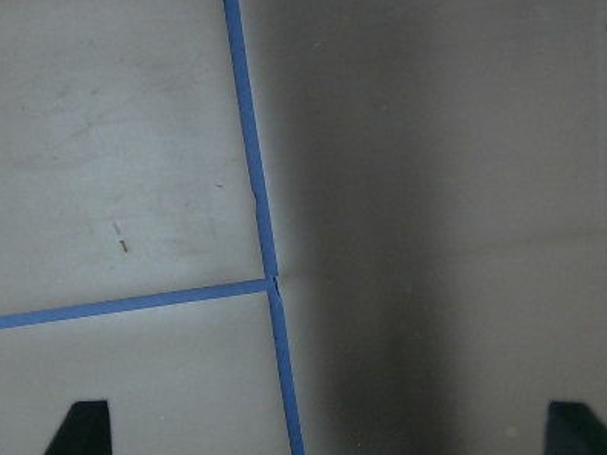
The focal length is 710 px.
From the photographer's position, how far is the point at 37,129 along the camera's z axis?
46.6 cm

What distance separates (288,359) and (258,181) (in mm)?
137

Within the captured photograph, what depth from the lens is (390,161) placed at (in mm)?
490

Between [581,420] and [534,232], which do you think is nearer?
[581,420]

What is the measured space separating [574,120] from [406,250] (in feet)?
0.47

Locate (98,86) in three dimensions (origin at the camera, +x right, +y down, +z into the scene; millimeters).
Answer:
(-136, -94, 460)

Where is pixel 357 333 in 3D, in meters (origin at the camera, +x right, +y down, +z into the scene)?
(0.039, 0.077, 0.527)

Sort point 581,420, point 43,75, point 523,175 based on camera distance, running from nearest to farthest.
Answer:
point 581,420, point 43,75, point 523,175

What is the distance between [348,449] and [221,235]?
0.644 feet

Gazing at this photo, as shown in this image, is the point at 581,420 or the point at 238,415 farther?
the point at 238,415

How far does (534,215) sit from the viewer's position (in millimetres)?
508

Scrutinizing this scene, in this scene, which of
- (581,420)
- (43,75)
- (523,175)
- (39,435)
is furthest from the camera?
(39,435)

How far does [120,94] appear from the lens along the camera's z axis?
1.518ft

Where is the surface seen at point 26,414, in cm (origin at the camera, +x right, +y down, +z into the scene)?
(-20.8, 14.1, 52.9)

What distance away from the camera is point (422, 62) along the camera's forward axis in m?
0.47

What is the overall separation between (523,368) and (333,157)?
216 mm

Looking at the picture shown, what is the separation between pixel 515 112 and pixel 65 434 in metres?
0.42

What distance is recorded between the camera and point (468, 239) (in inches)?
20.10

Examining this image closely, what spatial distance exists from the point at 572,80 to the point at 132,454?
1.369ft

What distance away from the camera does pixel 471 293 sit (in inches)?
20.59

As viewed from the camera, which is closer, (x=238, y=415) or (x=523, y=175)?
(x=523, y=175)

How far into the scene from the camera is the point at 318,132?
480 millimetres

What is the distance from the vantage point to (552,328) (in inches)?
21.08
